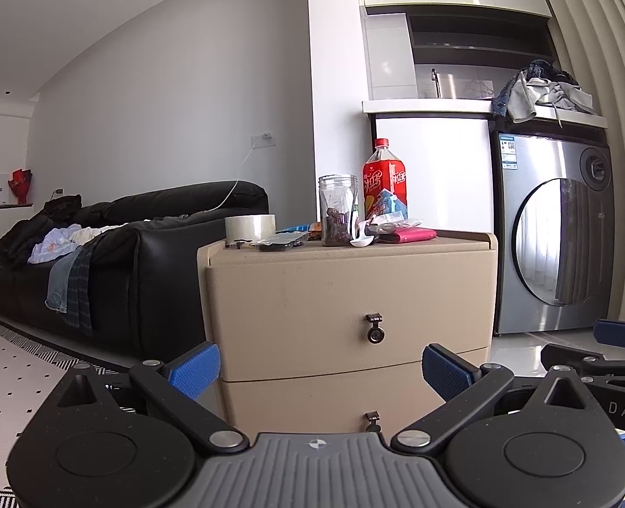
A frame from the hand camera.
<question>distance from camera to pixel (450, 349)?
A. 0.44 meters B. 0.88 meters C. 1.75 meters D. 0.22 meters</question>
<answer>A. 0.44 meters</answer>
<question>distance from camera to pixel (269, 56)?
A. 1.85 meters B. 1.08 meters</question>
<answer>A. 1.85 meters</answer>
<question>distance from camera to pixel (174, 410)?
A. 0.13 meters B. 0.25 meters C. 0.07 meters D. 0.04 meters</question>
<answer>C. 0.07 meters</answer>
